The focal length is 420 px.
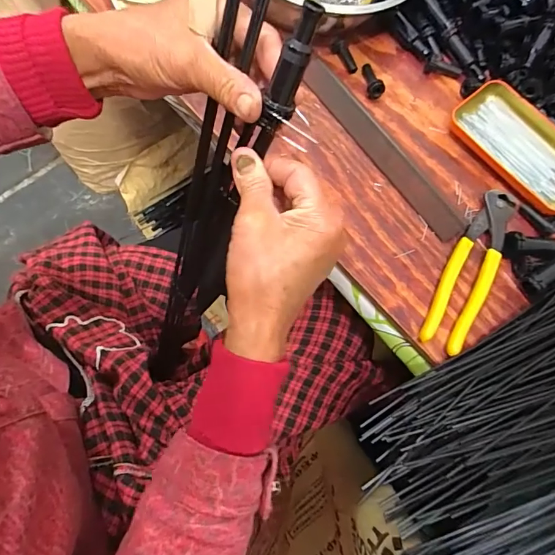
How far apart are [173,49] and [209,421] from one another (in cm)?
23.1

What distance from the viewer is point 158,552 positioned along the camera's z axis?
0.802 ft

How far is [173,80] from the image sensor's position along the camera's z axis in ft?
0.887

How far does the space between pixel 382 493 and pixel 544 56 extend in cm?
57.3

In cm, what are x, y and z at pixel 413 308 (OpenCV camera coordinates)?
(12.4, 2.8, 38.4)

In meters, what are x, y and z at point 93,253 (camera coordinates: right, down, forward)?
(-0.229, -0.029, 0.528)

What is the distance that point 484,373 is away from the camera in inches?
25.08

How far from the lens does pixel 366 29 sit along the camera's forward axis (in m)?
0.475

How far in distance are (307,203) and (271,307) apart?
0.069 metres

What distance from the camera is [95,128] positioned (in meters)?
1.053

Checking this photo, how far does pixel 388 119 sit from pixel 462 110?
0.081 m

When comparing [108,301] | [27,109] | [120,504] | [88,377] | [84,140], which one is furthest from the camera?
[84,140]

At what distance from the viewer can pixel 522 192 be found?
418mm

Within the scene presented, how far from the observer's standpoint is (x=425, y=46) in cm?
46.2

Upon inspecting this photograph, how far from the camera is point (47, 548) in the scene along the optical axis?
22.3cm

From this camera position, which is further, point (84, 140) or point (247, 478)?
point (84, 140)

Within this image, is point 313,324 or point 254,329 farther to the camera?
point 313,324

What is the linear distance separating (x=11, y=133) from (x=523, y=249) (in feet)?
1.422

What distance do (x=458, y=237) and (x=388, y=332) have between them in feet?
0.368

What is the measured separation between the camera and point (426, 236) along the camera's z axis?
15.97 inches

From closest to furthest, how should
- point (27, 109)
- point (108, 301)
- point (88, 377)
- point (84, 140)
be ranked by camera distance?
point (27, 109) < point (88, 377) < point (108, 301) < point (84, 140)

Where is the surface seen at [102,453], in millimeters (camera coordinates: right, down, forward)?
(-161, 162, 389)

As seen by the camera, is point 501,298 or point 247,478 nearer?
point 247,478
